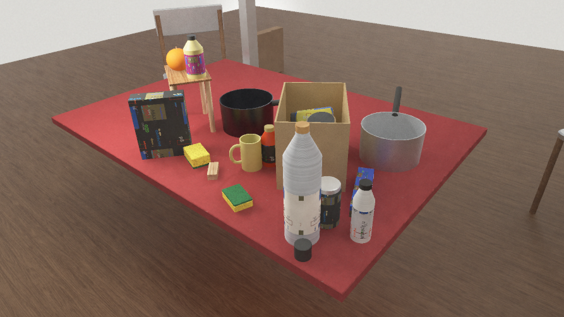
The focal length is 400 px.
Query: What's the depth of the sponge at <237, 197> in this frame in feet?
Result: About 3.6 ft from the camera.
Query: From the camera, how far is the pot at <388, 149> in feet?
Result: Close to 3.9 ft.
Query: For this photo, is the jar at <330, 202> or pixel <407, 120> closer to the camera?
Result: That's the jar at <330, 202>.
